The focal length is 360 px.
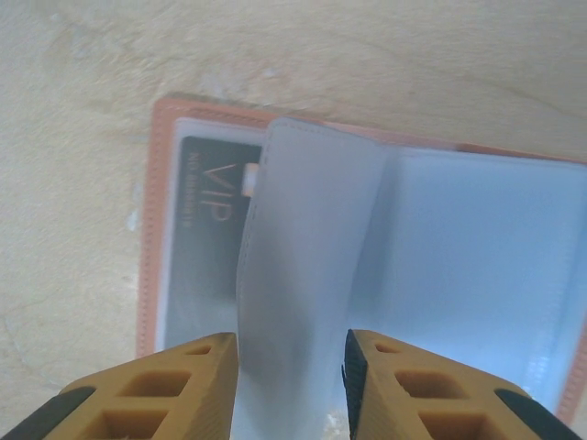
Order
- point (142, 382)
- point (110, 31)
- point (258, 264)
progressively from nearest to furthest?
1. point (142, 382)
2. point (258, 264)
3. point (110, 31)

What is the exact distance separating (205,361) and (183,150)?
7.4 centimetres

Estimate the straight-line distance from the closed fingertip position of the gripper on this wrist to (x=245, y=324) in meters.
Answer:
0.016

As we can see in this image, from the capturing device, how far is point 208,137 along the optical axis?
122 millimetres

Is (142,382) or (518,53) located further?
(518,53)

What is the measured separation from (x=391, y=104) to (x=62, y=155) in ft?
0.398

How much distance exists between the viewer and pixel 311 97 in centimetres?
12.0

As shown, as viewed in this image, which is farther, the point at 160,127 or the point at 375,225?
the point at 160,127

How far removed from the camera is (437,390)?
72mm

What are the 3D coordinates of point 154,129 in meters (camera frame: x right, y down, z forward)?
(-0.049, -0.031, 0.129)

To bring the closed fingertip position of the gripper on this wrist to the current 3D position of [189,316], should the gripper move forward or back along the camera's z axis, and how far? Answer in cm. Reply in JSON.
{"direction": "forward", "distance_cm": 4.1}

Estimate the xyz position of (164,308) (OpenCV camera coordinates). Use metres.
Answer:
(-0.048, 0.034, 0.136)

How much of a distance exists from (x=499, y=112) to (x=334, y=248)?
7.0 cm

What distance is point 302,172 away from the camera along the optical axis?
0.093 m

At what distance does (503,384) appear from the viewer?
65 mm

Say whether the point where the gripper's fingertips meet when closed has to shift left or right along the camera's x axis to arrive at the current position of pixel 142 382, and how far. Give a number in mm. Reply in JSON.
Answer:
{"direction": "left", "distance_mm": 30}

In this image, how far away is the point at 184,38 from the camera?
12.2cm

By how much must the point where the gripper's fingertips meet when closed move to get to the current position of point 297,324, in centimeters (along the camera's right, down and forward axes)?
(0.1, -0.5, 0.4)

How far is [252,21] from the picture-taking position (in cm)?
11.8

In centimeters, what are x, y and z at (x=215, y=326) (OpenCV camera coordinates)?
(-2.8, 4.0, 13.4)

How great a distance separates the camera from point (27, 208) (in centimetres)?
14.2

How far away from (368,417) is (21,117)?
155 mm

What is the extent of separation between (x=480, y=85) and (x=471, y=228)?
46 mm

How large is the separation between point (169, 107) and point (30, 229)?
0.078 metres

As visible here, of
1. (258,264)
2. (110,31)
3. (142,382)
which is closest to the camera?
(142,382)

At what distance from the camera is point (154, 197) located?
0.133m

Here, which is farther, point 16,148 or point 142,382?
point 16,148
